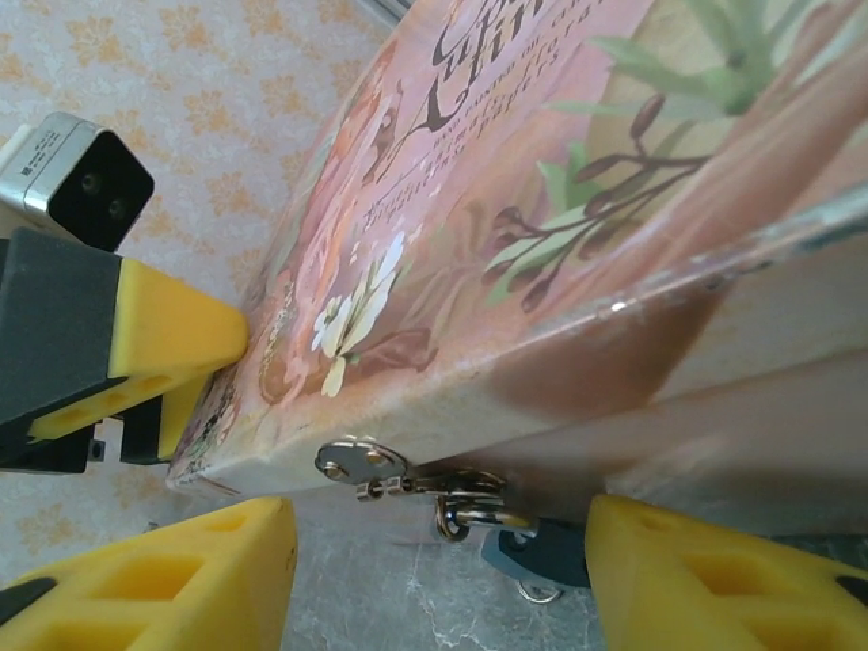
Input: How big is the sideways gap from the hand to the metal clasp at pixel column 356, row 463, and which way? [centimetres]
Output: Looks like 1.4cm left.
